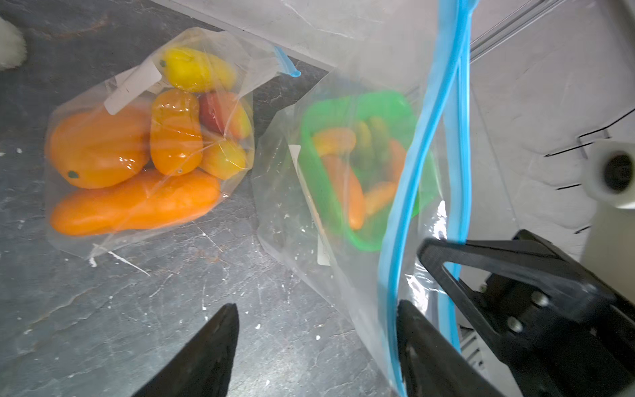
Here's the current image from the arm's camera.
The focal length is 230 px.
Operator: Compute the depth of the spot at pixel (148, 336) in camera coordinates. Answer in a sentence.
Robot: The spot at pixel (148, 336) is at a depth of 10.9 inches.
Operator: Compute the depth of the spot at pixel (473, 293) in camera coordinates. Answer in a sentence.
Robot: The spot at pixel (473, 293) is at a depth of 6.2 inches.
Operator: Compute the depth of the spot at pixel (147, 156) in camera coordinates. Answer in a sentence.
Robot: The spot at pixel (147, 156) is at a depth of 9.3 inches.
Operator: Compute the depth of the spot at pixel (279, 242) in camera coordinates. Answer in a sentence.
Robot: The spot at pixel (279, 242) is at a depth of 15.6 inches.
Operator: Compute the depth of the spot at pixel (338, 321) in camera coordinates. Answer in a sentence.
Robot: The spot at pixel (338, 321) is at a depth of 16.8 inches.
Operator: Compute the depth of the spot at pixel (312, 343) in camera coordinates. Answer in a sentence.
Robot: The spot at pixel (312, 343) is at a depth of 15.4 inches.
